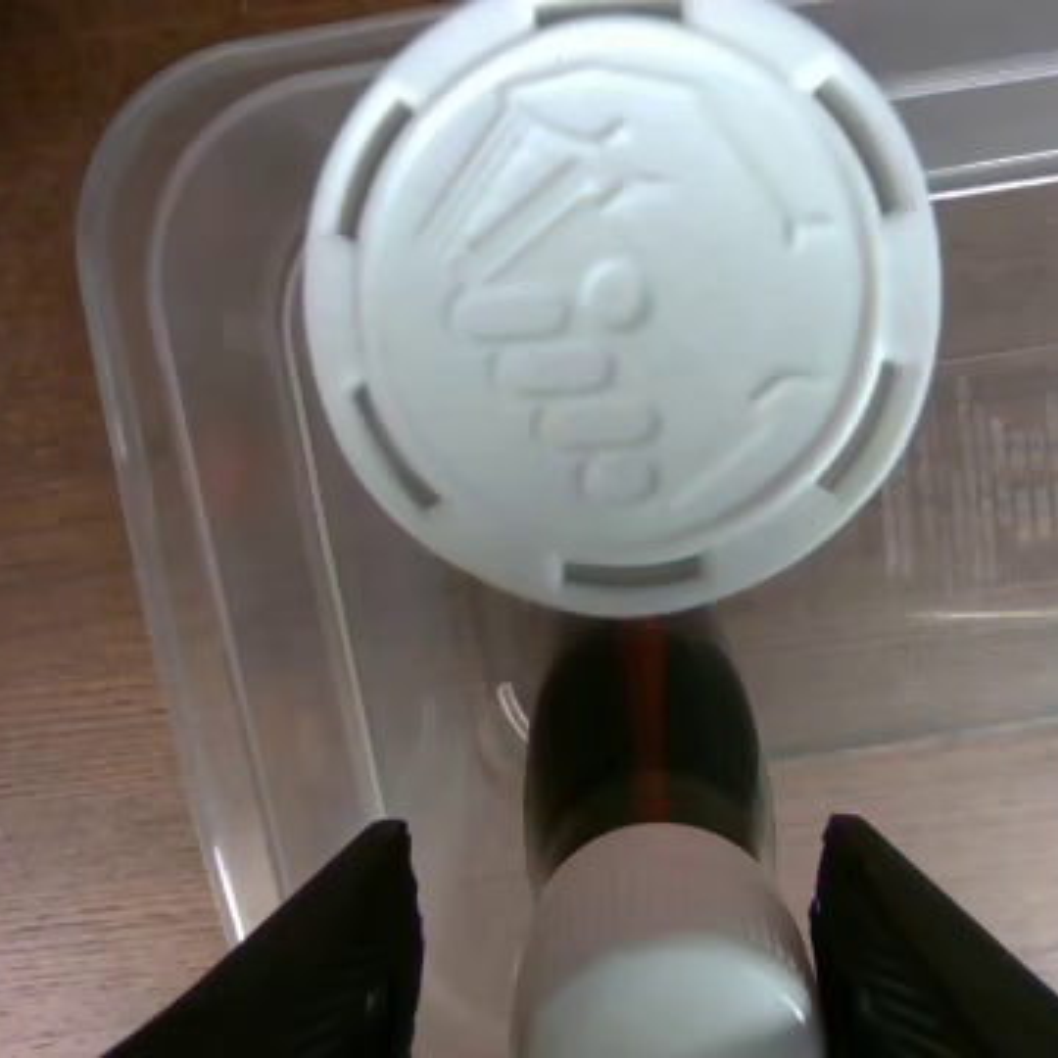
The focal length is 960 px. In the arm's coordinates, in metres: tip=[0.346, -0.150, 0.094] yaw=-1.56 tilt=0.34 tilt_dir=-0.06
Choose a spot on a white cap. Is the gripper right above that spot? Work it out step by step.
White cap: at (665, 971)
Spot straight below the gripper: (615, 868)
Gap right in the image ≈ 0.004 m
Gap up in the image ≈ 0.000 m
Image right, in the arm's axes = (cos(yaw), sin(yaw)) = (cos(-1.56), sin(-1.56)) = (0.011, -1.000)
Image up, in the arm's axes = (-sin(yaw), cos(yaw)) = (1.000, 0.011)
Move = gap right · image right + gap up · image up = 0.004 · (0.011, -1.000) + 0.000 · (1.000, 0.011) = (0.000, -0.004) m
Goal = tip + move = (0.346, -0.150) + (0.000, -0.004) = (0.346, -0.154) m
Distance to move = √(0.000² + (-0.004)²) = 0.004 m
Lined up (within 0.02 m)? 0.004 < 0.02, so yes
